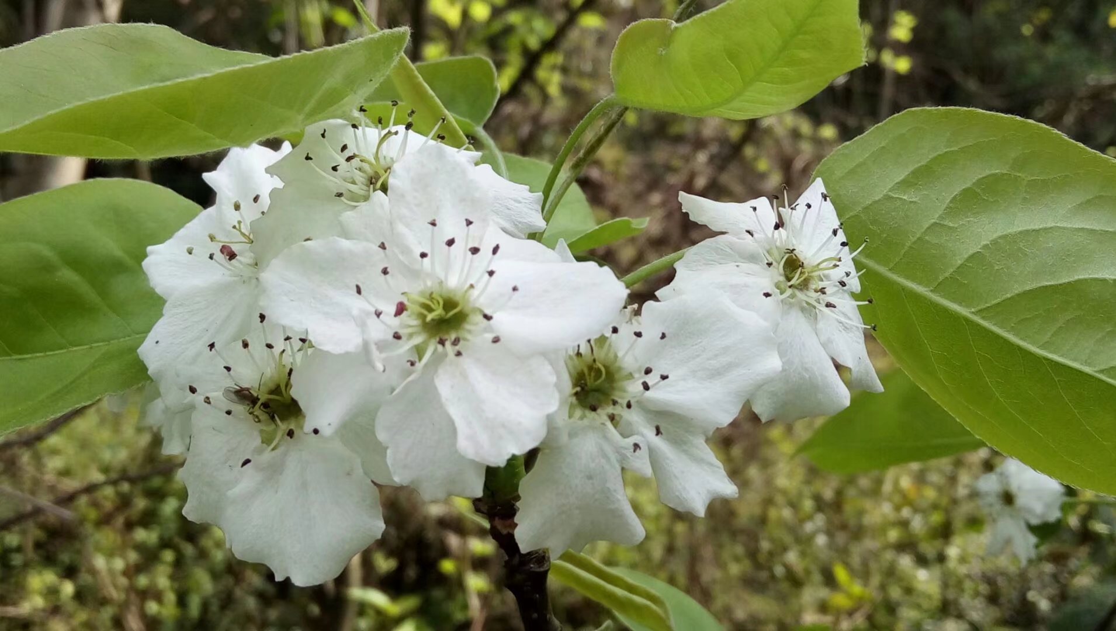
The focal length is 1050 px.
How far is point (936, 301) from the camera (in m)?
0.113
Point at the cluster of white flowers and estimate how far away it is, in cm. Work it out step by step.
Pixel: (463, 350)
Edge pixels: (145, 350), (859, 344)
Apparent span = sqrt((859 - 145)^2 + (350 - 344)^2) = 714 px
True span ≈ 6.9 cm
Distance = focal length * true span / apparent span = 1050 * 6.9 / 714 = 10.1 cm
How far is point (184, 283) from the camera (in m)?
0.111
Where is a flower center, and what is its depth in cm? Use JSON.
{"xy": [597, 377], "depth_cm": 10.5}
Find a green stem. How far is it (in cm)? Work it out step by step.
Pixel: (582, 160)
Edge pixels: (543, 218), (621, 107)
Apparent span = sqrt((621 - 543)^2 + (218 - 107)^2) = 136 px
True span ≈ 1.5 cm
Distance = focal length * true span / apparent span = 1050 * 1.5 / 136 = 11.6 cm
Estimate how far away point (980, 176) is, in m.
0.110
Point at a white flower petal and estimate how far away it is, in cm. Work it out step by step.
Pixel: (302, 509)
Edge pixels: (224, 531), (376, 491)
Apparent span = sqrt((376 - 224)^2 + (531 - 491)^2) = 157 px
True span ≈ 1.5 cm
Distance = focal length * true span / apparent span = 1050 * 1.5 / 157 = 10.0 cm
